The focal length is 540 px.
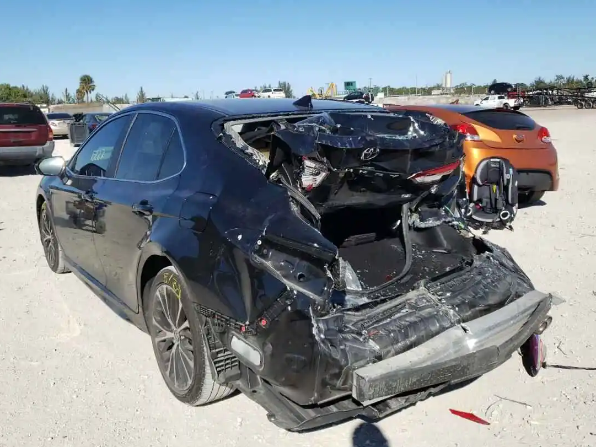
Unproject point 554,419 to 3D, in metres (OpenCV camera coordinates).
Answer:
(1.43, 1.09, 3.00)

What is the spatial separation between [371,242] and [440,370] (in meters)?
1.37

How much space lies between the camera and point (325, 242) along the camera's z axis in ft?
7.93

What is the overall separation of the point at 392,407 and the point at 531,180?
20.0ft

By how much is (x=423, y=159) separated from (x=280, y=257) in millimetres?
997

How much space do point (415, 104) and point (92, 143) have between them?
6.86 metres

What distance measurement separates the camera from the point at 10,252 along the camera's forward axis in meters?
6.48

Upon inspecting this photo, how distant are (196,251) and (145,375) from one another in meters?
1.29

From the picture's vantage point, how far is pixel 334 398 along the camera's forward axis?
94.4 inches

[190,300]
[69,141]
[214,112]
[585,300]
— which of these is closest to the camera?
[190,300]

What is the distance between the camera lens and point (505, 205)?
6432 mm

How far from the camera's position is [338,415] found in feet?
8.04

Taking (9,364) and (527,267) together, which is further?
(527,267)

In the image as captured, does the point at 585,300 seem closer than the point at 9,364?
No

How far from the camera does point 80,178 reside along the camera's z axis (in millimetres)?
4366

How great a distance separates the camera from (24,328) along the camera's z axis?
4.34 meters

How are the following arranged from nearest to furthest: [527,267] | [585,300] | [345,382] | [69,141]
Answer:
[345,382] → [585,300] → [527,267] → [69,141]

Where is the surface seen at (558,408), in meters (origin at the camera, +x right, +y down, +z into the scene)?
(1.50, 1.06, 3.09)

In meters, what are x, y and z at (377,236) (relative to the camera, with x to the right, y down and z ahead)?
(0.55, 0.09, 3.78)

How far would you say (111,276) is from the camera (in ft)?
12.5

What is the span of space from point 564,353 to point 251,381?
2.30 m

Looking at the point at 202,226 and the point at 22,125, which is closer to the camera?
the point at 202,226

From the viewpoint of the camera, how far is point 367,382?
7.51ft
